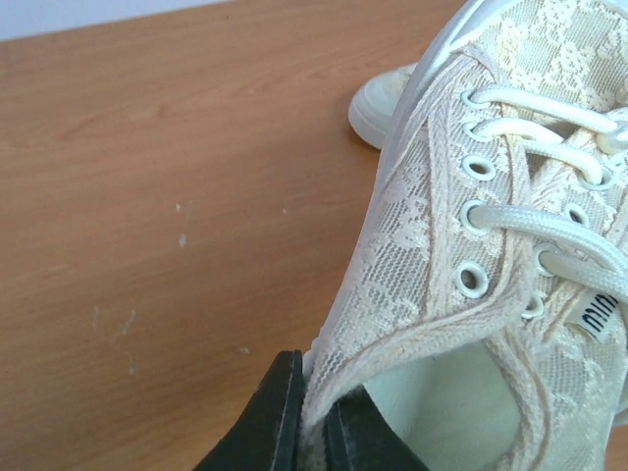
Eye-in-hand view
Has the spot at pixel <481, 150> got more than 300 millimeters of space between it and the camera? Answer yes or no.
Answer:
no
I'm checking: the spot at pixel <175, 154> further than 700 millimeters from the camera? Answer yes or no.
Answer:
no
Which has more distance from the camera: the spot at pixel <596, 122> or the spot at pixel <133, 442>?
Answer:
The more distant is the spot at pixel <133, 442>.
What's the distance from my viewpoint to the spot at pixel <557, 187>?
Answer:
It's about 114 millimeters away.
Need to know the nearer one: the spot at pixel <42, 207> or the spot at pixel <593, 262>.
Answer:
The spot at pixel <593, 262> sits closer.
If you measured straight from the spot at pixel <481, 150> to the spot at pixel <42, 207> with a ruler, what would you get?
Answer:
Best guess: 419 millimeters.
